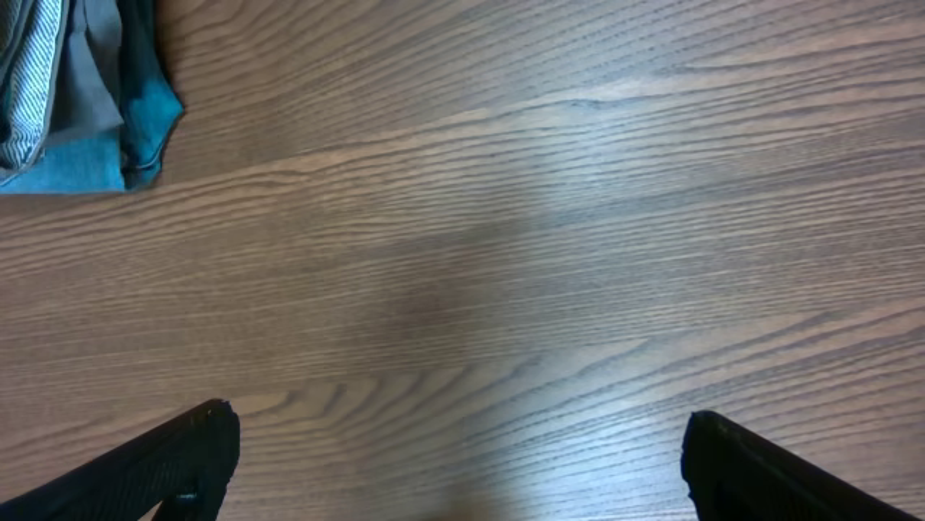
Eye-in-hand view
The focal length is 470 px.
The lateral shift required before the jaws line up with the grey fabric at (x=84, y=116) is 21.1 cm left.
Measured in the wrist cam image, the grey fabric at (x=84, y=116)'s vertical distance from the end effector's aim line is 3.1 cm up.
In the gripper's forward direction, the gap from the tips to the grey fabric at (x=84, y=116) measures 19.7 cm.
